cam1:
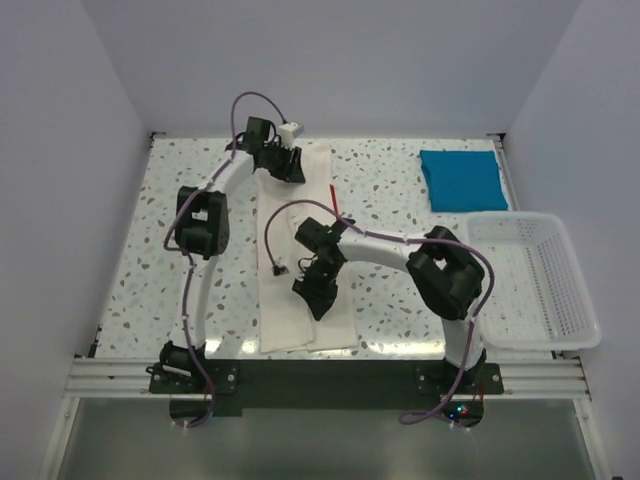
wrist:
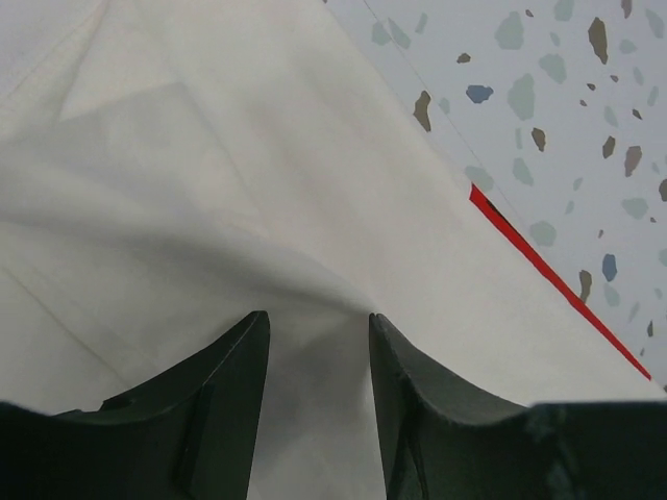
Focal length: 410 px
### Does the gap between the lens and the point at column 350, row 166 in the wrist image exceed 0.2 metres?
Nope

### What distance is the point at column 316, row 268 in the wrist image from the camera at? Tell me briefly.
About 0.157 metres.

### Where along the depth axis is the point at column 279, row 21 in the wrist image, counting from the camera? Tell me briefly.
Looks like 0.162 metres.

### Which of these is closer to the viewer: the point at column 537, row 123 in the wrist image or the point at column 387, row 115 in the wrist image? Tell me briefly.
The point at column 387, row 115 in the wrist image.

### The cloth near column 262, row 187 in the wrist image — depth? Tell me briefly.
Somewhere near 0.157 metres.

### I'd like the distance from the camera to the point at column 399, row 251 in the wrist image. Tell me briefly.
I'd say 0.171 metres.

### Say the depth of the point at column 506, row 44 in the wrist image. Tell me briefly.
The depth is 0.203 metres.

